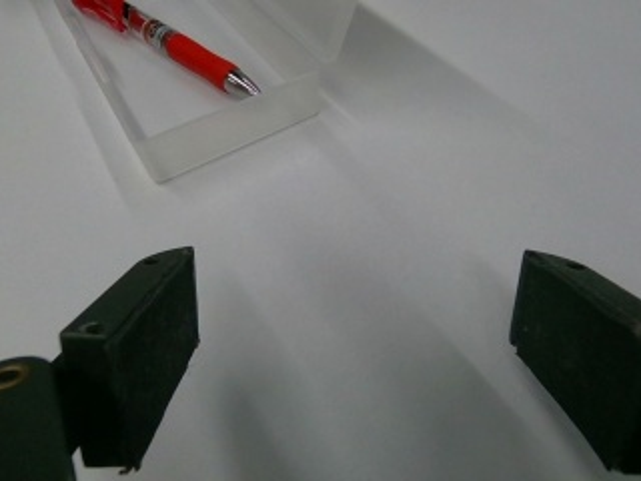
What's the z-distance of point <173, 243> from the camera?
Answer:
13.6 cm.
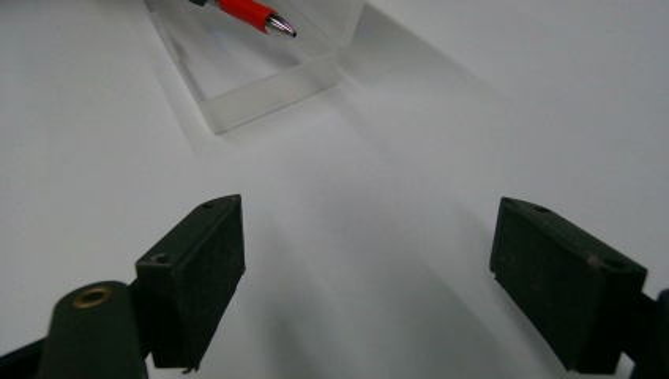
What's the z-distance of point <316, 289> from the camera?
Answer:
11.5 cm.
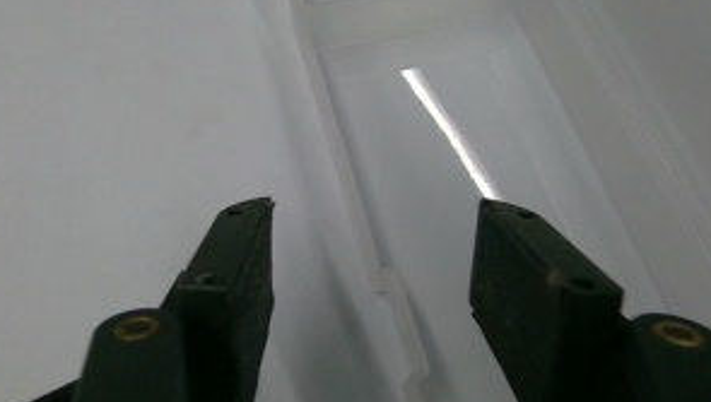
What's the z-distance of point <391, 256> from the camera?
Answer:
13.4 cm.
